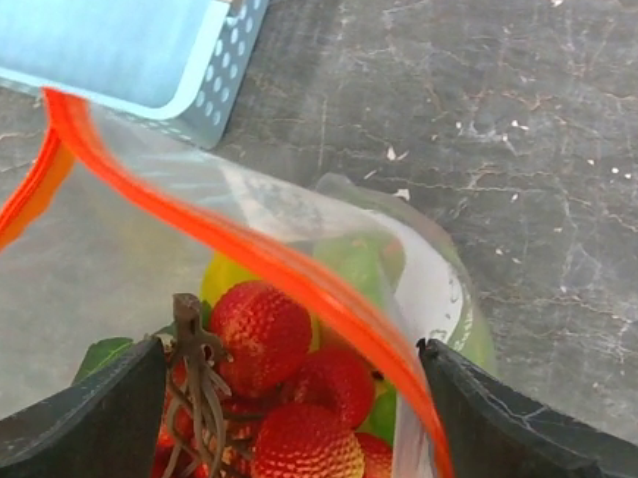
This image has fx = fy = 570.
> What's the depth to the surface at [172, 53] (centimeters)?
The camera is 37.7 centimeters from the surface at [172, 53].
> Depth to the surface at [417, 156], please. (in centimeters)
34.6 centimeters.
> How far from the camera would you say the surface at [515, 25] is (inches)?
That's 13.7 inches.
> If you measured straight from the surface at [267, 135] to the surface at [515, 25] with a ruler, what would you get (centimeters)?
Around 15.9 centimeters, point to point.
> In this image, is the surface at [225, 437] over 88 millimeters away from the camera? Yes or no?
Yes
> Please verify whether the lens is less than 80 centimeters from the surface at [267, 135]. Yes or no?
Yes
